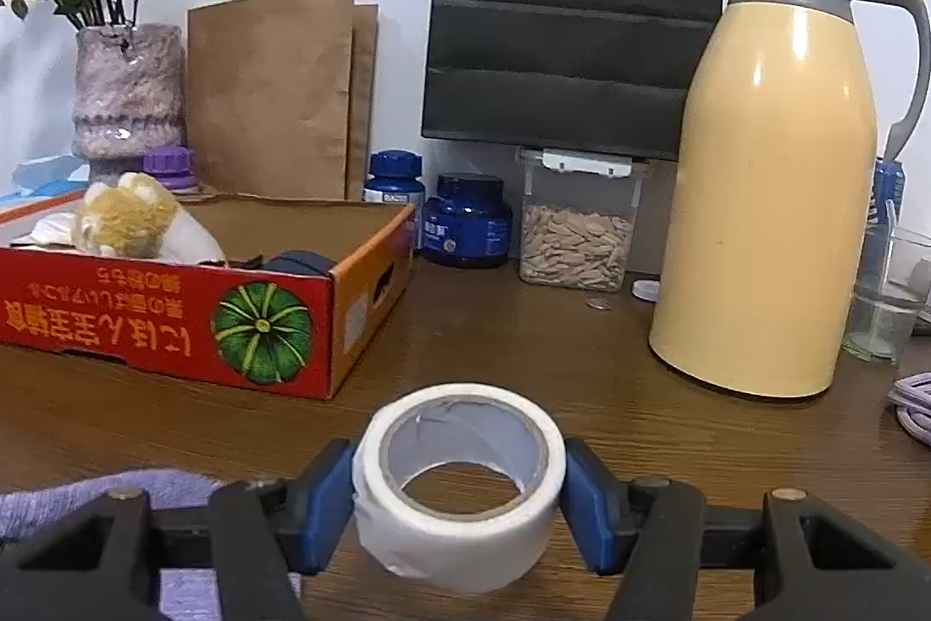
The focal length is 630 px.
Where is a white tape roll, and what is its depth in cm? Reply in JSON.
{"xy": [486, 425], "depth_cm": 15.1}
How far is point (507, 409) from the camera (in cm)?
14.6
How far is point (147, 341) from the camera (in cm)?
33.4
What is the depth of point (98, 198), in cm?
38.3
